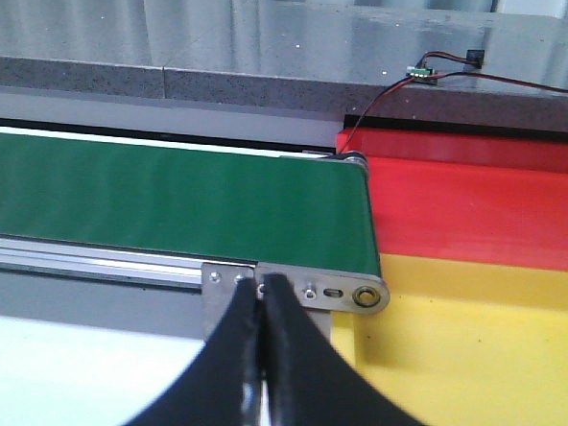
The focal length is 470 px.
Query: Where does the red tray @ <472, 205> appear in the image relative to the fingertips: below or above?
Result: above
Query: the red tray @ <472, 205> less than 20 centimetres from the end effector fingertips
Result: no
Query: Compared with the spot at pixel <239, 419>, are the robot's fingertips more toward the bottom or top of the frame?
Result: top
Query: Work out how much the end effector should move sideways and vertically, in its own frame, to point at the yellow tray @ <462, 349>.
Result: right: 13.4 centimetres; down: 14.7 centimetres
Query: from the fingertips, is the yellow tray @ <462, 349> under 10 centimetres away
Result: no
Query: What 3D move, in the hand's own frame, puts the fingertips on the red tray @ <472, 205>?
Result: right: 21.5 centimetres; down: 12.1 centimetres; forward: 35.4 centimetres
